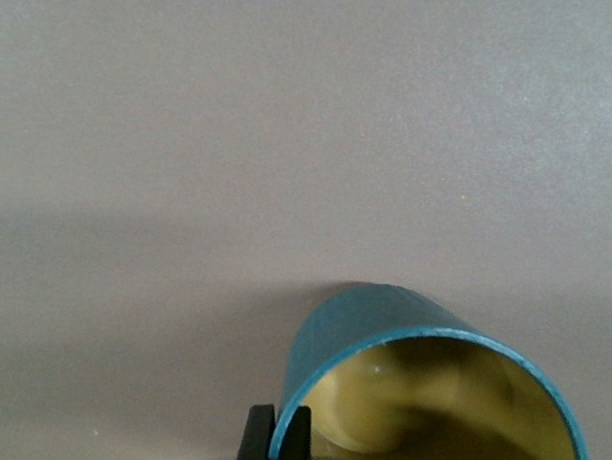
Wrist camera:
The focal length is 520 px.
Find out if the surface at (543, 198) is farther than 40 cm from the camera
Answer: no
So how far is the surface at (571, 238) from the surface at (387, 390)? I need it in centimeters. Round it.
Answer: 11
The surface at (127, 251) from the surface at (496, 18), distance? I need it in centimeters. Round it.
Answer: 19
